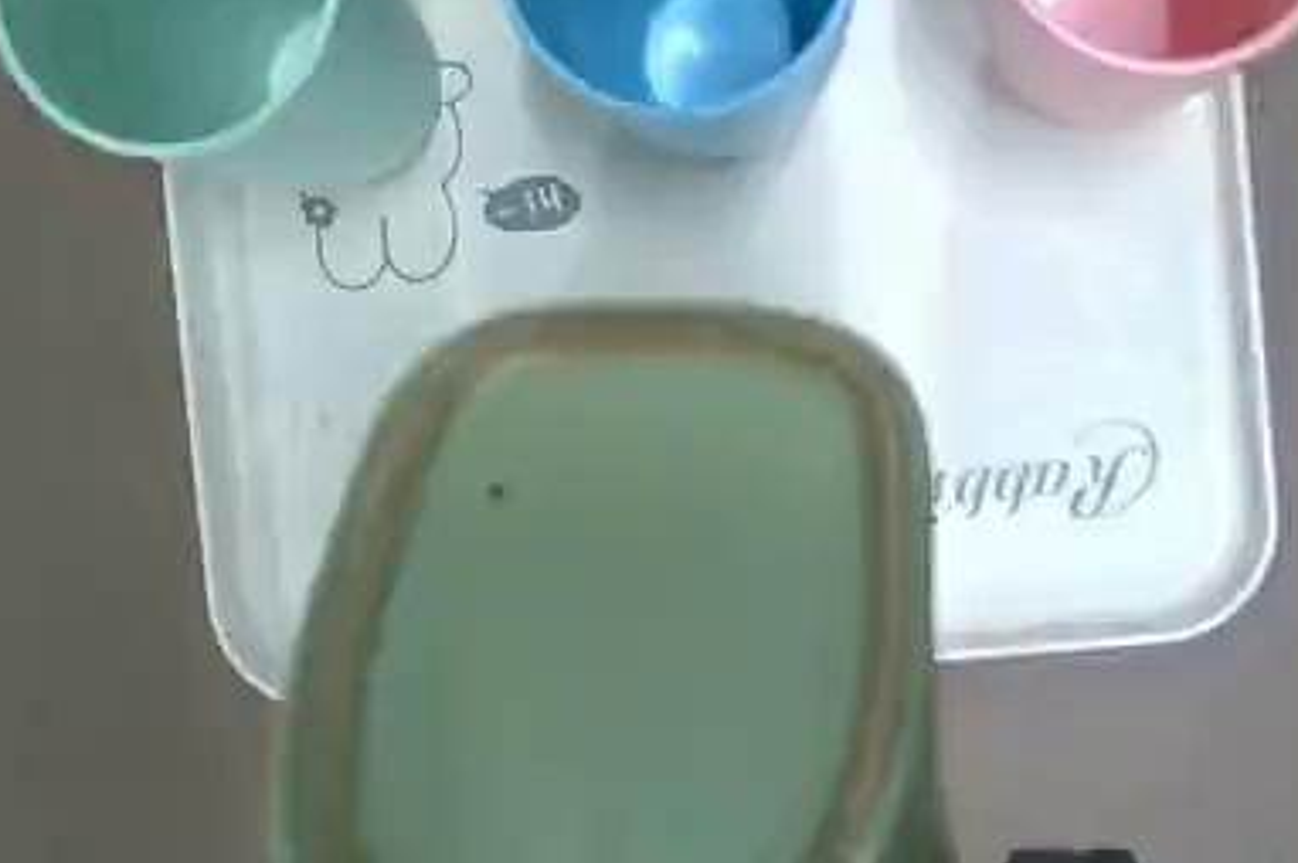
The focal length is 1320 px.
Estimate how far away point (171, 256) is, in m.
0.39
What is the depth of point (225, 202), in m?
0.38
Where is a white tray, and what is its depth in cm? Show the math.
Location: (1055, 283)
Endpoints: (180, 328), (1253, 238)
Size in the image = √((1253 − 180)² + (328 − 238)²) = 1077 px
Physical size ≈ 30.9 cm
Distance from the camera = focal length × physical size ÷ size in the image = 1320 × 30.9 ÷ 1077 = 37.9 cm
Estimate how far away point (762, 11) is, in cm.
37.1
